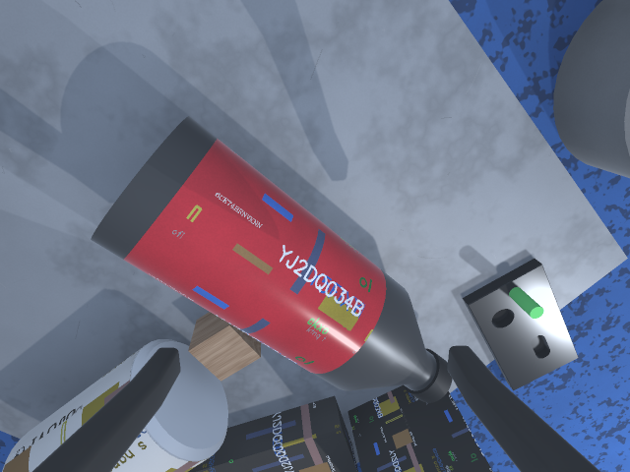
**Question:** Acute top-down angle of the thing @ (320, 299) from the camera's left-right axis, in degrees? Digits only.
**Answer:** 42

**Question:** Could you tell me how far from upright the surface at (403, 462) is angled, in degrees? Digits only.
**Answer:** 0

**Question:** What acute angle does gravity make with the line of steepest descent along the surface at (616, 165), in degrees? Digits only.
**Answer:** 1

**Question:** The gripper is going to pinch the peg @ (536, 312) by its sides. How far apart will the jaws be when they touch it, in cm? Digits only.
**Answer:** 1

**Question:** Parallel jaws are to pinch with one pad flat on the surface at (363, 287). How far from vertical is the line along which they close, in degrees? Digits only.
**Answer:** 53

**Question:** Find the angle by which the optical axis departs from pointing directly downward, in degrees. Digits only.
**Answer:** 25

